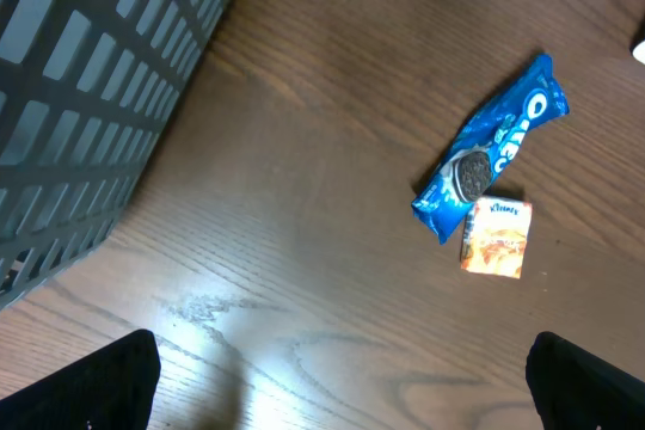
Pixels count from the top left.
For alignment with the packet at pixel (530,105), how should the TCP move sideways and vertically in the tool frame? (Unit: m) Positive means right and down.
+0.167, -0.010
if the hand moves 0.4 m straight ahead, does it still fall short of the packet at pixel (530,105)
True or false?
False.
